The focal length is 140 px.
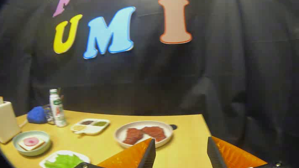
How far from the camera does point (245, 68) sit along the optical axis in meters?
0.503

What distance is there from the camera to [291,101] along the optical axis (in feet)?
0.987

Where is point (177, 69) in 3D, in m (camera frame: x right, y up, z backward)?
(0.136, 0.083, -0.658)

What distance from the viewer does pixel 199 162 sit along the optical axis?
28.0 cm

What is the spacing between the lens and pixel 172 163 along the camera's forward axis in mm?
295

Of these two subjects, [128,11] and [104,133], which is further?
[128,11]

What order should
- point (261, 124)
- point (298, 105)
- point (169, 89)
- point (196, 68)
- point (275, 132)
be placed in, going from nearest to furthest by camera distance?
1. point (298, 105)
2. point (275, 132)
3. point (261, 124)
4. point (196, 68)
5. point (169, 89)

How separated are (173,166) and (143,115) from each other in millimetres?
462

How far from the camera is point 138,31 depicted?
26.48 inches

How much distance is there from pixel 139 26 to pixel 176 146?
2.142ft

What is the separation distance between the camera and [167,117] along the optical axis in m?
0.645

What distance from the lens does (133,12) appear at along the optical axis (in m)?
0.677

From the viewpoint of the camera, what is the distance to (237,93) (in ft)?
1.745

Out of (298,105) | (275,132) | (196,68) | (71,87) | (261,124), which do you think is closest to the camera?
(298,105)

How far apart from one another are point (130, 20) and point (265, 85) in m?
0.763

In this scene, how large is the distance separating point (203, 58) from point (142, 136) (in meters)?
0.486

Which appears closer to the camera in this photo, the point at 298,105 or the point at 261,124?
the point at 298,105

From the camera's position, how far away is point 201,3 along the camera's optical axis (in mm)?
576

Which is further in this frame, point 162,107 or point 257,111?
point 162,107

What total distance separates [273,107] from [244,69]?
9.31 inches

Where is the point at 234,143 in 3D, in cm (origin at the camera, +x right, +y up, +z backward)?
(41.3, -35.4, -54.1)

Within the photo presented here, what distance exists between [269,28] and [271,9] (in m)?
0.123

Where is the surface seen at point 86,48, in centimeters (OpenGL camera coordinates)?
(-41.1, 25.0, -78.1)
